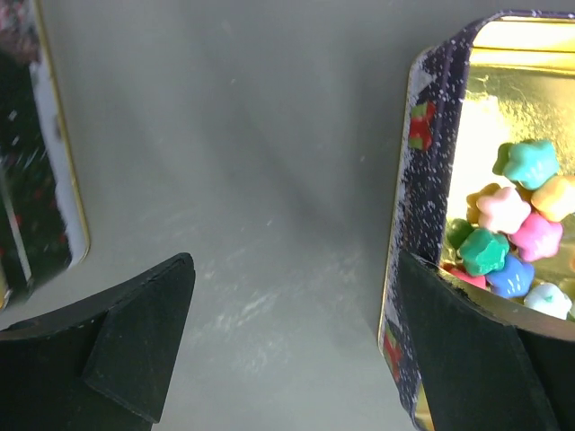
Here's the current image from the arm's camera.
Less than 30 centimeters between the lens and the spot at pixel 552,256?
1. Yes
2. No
1.
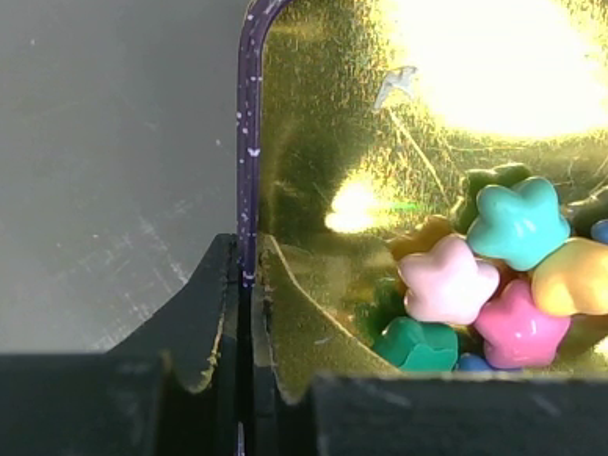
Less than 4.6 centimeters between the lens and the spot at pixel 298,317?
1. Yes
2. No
2.
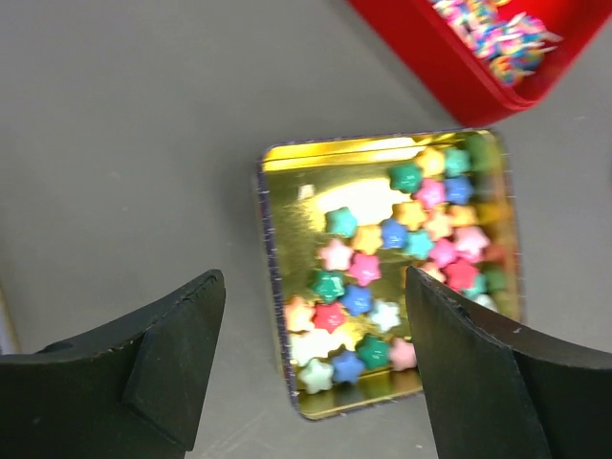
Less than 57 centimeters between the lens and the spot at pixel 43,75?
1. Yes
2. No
1.
